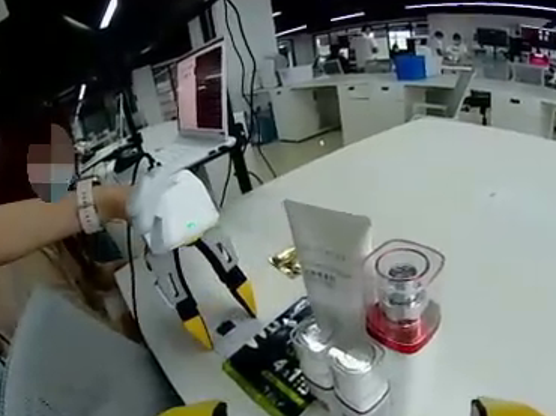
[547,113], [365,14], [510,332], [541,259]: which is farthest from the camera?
[365,14]

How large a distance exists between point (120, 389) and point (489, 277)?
1.543 feet

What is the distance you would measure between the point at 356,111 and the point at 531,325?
2900mm

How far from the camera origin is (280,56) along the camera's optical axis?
391.2 cm

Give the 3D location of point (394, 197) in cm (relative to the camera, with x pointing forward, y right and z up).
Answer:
(56.2, 21.4, 2.3)

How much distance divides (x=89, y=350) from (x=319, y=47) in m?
5.901

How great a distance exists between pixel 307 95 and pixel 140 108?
128.04 inches

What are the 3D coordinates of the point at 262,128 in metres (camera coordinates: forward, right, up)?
(3.930, -0.226, 1.004)

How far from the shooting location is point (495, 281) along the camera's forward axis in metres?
0.310

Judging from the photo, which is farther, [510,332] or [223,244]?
[223,244]

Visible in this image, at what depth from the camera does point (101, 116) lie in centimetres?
419.8

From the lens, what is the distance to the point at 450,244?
39.9cm

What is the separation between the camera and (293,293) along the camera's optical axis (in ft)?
1.284

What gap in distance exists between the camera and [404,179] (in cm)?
62.9

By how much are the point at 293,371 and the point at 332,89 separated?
3.824 meters

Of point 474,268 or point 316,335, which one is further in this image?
point 474,268

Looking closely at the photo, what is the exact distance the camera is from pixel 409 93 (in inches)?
96.10

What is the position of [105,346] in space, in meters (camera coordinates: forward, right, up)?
(0.321, -0.221, -0.152)

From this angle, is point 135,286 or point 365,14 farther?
point 365,14

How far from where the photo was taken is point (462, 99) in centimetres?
172.0

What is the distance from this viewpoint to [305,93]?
11.858 ft

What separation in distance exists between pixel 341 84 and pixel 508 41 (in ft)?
9.460

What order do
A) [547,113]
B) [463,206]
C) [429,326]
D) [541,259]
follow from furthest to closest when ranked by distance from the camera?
[547,113] → [463,206] → [541,259] → [429,326]
